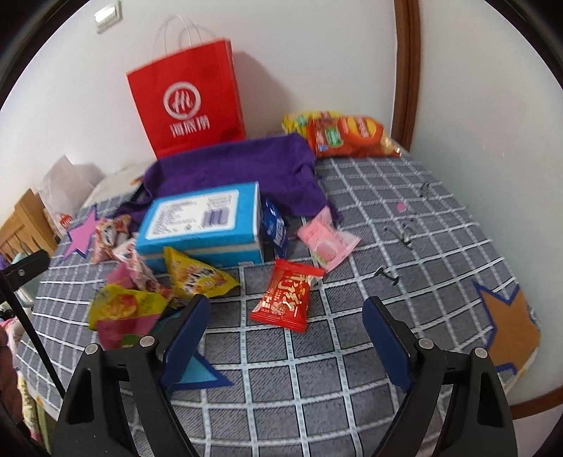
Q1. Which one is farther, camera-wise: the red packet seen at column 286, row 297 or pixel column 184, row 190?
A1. Pixel column 184, row 190, by depth.

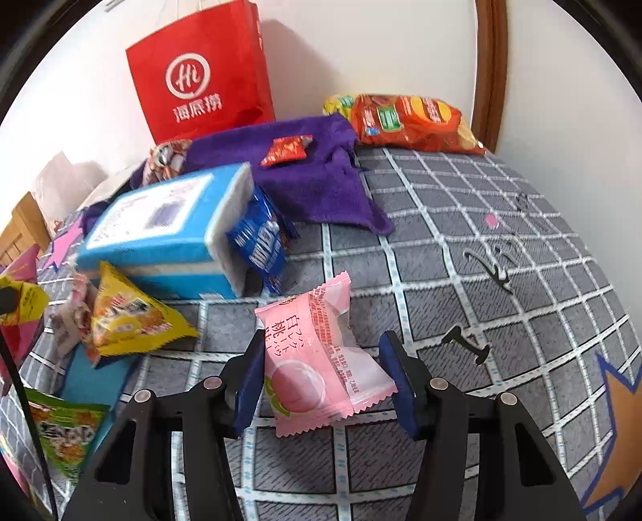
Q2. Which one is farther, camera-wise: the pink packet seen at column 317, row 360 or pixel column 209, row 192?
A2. Pixel column 209, row 192, by depth.

